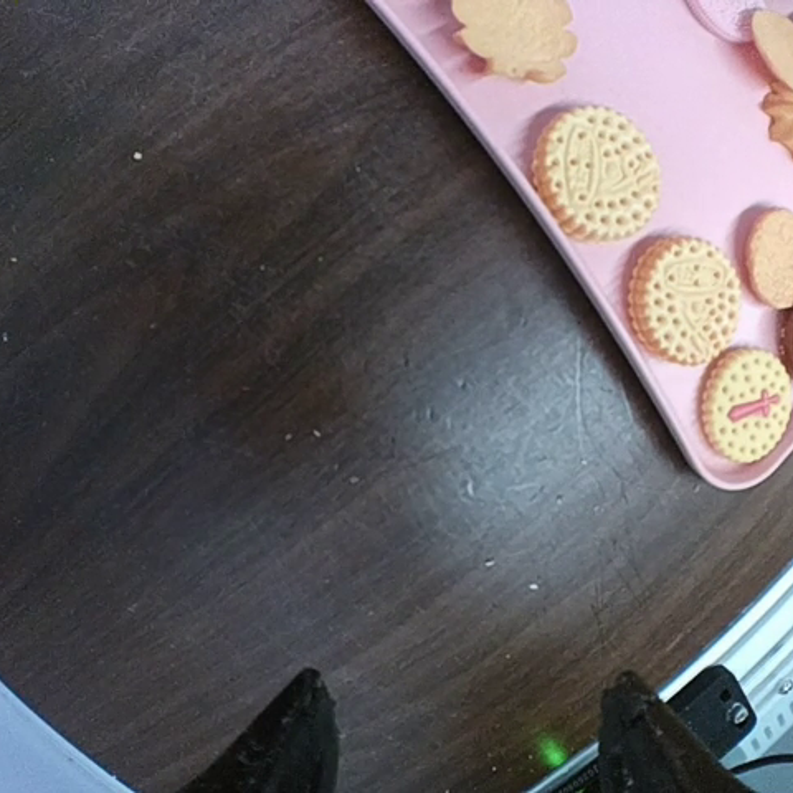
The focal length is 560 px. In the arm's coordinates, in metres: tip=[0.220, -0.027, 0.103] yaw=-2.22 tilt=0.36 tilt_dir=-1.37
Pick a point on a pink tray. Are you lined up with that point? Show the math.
Pink tray: at (648, 61)
Spot straight below the gripper: (399, 521)
Offset right in the picture ≈ 0.094 m
Offset up in the picture ≈ 0.173 m
Picture right, in the arm's axes = (cos(yaw), sin(yaw)) = (cos(-2.22), sin(-2.22)) = (-0.605, -0.797)
Picture up, in the arm's axes = (-sin(yaw), cos(yaw)) = (0.797, -0.605)
Move = offset right × picture right + offset up × picture up = 0.094 × (-0.605, -0.797) + 0.173 × (0.797, -0.605) = (0.081, -0.180) m
New position = tip + move = (0.220, -0.027) + (0.081, -0.180) = (0.301, -0.207) m
Length of the move = √(0.081² + (-0.180)²) = 0.197 m
Lined up (within 0.02 m)? 0.197 ≥ 0.02, so no
